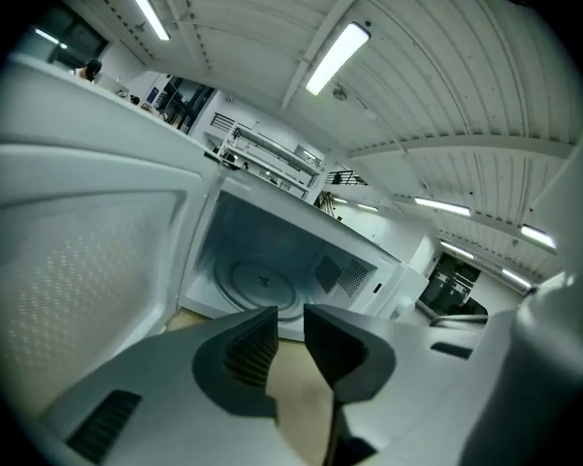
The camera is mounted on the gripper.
- Locate the turntable plate and estimate the distance from the camera (inches).
- (263, 282), 13.8 inches
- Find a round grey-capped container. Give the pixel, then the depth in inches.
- The camera can't see the round grey-capped container from here.
